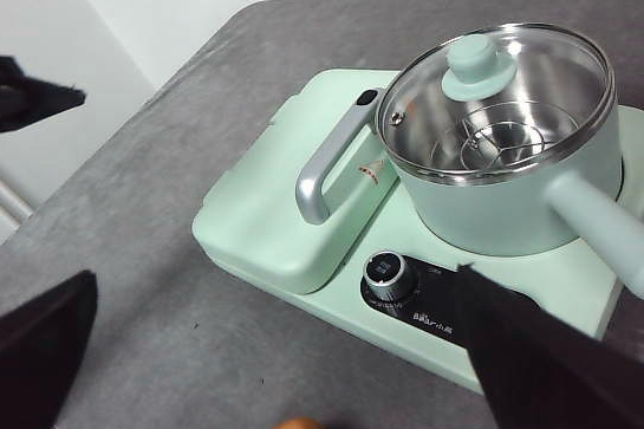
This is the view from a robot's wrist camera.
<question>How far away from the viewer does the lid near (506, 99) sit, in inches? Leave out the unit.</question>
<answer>14.3</answer>
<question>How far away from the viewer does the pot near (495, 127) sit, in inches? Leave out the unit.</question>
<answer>14.4</answer>
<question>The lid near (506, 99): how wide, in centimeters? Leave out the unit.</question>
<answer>10.0</answer>
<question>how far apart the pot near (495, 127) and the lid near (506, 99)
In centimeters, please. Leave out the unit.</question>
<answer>1.9</answer>
